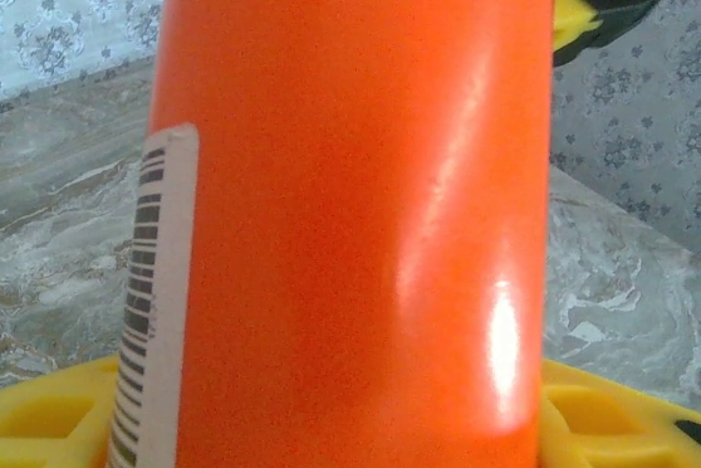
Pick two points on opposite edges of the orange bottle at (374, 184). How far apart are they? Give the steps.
Real size ~ 5.0 cm
Opposite edges: (140, 177), (546, 190)
Size in pixels = sqrt((546 - 140)**2 + (190 - 177)**2) = 406 px
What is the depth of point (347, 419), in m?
0.05
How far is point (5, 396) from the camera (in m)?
0.07
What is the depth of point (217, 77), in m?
0.06
